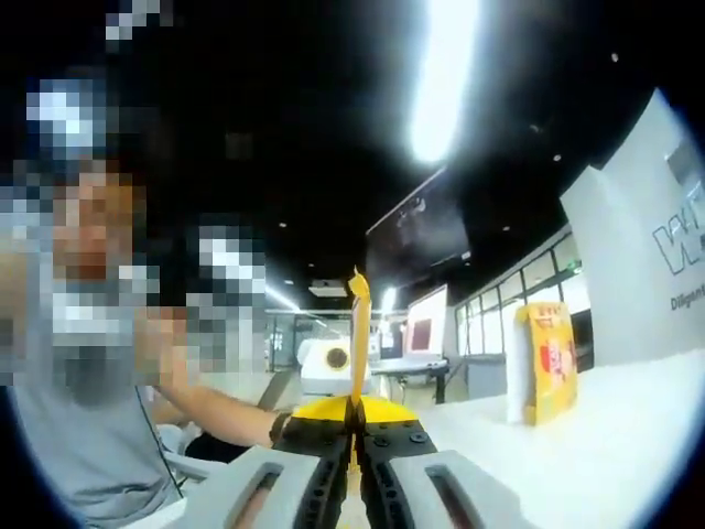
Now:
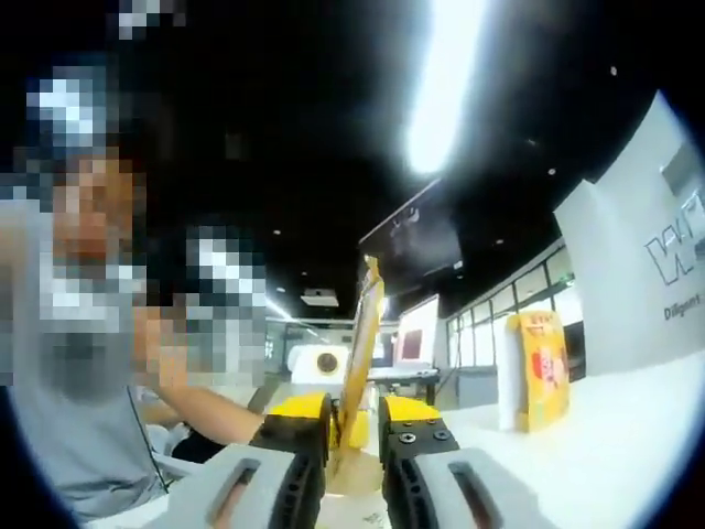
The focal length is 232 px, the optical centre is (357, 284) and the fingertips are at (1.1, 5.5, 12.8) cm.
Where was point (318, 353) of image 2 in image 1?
[328, 348]
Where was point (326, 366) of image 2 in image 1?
[336, 361]
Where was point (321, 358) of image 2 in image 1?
[330, 354]
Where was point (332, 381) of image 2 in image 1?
[342, 377]
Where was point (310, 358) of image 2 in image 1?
[319, 353]
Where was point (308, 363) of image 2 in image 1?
[318, 358]
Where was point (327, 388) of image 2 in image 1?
[338, 384]
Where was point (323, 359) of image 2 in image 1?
[333, 355]
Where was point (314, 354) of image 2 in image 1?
[324, 349]
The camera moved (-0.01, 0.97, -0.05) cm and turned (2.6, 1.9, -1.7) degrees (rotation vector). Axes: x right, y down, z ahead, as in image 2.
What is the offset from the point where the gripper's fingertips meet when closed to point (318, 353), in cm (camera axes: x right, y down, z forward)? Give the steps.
Same point in image 1: (328, 348)
Lens distortion: small
Without the rotation = (328, 348) rotated by (-2.6, -1.9, 1.7) degrees = (318, 359)
Shift in y = 359 - 353 = 6 px, too small to triangulate
Depth ≈ 26.5 cm
Right of the camera ≈ -4.5 cm
Down from the camera ≈ 8.2 cm
From the fingertips = (right, down, depth) - fingertips = (-4.5, 8.2, 26.5) - (1.1, 5.5, 12.8) = (-5.6, 2.7, 13.7) cm
Would the fingertips close on that exact spot? no
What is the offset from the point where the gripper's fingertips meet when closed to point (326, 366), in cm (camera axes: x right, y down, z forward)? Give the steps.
Same point in image 1: (336, 361)
Lens distortion: too large to triangulate
Depth ≈ 25.3 cm
Right of the camera ≈ -3.5 cm
Down from the camera ≈ 9.4 cm
From the fingertips = (right, down, depth) - fingertips = (-3.5, 9.4, 25.3) - (1.1, 5.5, 12.8) = (-4.6, 3.9, 12.5) cm
Would the fingertips close on that exact spot? no
